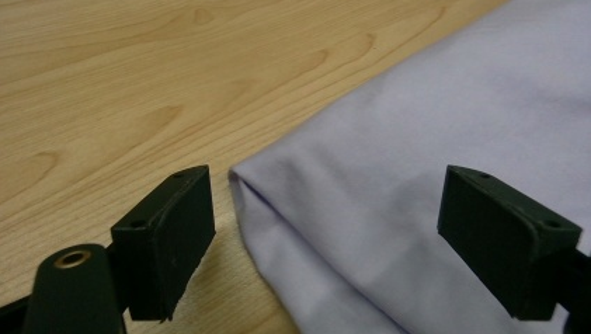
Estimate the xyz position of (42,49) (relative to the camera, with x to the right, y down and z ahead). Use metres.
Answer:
(-0.124, -0.058, 0.149)

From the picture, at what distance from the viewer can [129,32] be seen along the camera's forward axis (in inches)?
6.33

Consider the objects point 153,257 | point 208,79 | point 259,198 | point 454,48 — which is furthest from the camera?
point 454,48

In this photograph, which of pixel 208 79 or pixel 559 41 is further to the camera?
pixel 559 41

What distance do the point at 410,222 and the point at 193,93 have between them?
0.11 m

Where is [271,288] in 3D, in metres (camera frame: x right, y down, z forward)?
(-0.008, 0.041, 0.103)

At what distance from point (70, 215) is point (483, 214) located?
132 mm

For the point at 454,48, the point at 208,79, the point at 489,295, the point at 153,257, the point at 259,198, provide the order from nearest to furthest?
the point at 153,257 < the point at 489,295 < the point at 259,198 < the point at 208,79 < the point at 454,48

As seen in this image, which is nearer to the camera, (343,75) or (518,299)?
(518,299)

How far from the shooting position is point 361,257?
0.11 meters

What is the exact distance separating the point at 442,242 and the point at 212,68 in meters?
0.13

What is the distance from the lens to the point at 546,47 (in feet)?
0.62

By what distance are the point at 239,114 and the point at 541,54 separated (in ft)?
0.61

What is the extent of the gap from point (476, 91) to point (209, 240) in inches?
5.89

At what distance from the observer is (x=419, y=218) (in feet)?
0.38

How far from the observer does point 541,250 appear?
0.200 feet

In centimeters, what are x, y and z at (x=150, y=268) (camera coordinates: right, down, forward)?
(-3.0, 2.1, 6.3)

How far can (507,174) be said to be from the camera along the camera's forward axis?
5.18 inches

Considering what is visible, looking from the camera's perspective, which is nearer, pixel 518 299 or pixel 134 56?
pixel 518 299

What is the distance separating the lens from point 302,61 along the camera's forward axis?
0.529 ft

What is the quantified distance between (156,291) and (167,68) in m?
0.12

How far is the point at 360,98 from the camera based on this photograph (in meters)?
0.15

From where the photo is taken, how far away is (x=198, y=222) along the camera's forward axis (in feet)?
0.27
